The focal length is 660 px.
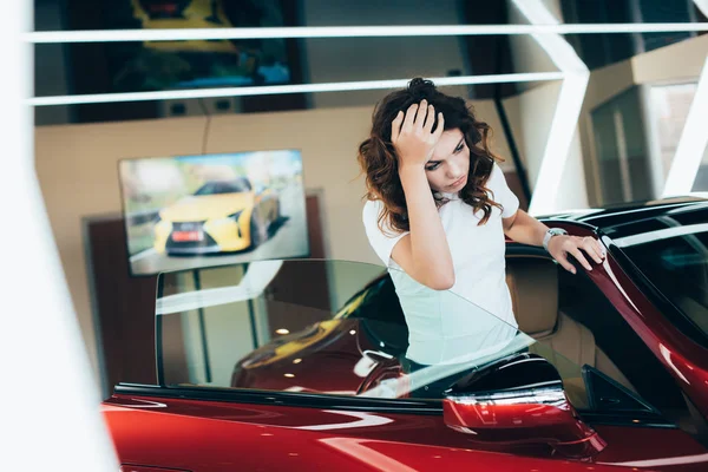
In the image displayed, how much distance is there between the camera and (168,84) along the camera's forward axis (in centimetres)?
457

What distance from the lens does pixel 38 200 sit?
4957 millimetres

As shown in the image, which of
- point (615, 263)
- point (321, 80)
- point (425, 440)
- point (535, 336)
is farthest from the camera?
point (321, 80)

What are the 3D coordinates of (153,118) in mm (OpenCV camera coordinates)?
(-1478, -867, 4887)

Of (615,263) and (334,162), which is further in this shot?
(334,162)

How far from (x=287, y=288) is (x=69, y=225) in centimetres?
434

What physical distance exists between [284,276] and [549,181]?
505 cm

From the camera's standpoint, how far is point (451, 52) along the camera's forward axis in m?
5.10

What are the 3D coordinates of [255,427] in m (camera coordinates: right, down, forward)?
(-0.15, 0.30, 1.02)

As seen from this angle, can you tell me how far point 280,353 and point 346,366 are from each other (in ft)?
0.45

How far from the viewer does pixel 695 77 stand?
17.8 feet

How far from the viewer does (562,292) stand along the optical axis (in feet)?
5.28

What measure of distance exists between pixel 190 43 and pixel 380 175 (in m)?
3.56

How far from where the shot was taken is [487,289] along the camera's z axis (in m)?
1.17

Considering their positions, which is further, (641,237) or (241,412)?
(641,237)

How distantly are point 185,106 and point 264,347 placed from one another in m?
3.97

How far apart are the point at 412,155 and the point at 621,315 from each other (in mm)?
570

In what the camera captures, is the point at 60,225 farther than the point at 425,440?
Yes

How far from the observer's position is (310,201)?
5.41 m

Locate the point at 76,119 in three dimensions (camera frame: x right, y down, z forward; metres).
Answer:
(-2.01, -0.84, 4.79)

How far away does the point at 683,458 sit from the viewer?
0.92 meters

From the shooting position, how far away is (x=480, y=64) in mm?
5168

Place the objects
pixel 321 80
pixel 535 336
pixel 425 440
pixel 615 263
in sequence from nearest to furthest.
pixel 425 440 < pixel 615 263 < pixel 535 336 < pixel 321 80
